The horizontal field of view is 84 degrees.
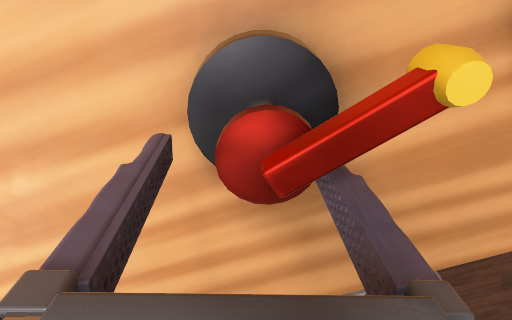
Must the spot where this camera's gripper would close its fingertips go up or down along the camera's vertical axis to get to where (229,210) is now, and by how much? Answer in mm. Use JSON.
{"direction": "down", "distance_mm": 49}

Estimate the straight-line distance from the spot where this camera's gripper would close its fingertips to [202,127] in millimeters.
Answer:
35

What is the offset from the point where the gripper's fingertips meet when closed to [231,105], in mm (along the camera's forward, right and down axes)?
(8, -8, -28)

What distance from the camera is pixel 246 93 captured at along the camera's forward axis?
173 millimetres

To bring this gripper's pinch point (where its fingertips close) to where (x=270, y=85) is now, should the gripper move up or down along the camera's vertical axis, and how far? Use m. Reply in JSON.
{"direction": "up", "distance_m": 0.039}

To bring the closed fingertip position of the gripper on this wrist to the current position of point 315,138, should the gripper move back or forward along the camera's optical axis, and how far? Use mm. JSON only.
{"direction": "back", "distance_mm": 65}

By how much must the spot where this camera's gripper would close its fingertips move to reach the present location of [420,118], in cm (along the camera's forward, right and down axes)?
(-7.1, 6.3, -0.9)

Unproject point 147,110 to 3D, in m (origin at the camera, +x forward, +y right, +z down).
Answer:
(0.208, -0.079, -0.036)

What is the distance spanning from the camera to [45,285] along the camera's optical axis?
0.218ft

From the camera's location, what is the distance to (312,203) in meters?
0.248

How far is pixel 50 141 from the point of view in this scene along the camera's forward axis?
0.715 ft

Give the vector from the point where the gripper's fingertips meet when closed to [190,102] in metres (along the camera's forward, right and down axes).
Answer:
(0.009, -0.033, -0.030)

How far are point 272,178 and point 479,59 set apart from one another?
75mm

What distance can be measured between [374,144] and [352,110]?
14 millimetres

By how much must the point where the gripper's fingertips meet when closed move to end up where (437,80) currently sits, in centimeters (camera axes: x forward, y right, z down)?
(-7.7, 6.5, -2.0)

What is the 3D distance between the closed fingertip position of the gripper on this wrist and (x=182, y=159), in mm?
78

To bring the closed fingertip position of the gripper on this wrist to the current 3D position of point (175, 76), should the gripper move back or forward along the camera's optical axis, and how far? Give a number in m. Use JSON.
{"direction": "forward", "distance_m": 0.029}

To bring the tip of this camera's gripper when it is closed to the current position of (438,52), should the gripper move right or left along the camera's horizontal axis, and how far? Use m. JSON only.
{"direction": "right", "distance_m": 0.067}

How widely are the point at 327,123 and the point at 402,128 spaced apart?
0.025 meters

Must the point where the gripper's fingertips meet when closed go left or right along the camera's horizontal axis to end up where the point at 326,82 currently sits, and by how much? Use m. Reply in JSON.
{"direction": "right", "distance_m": 0.050}
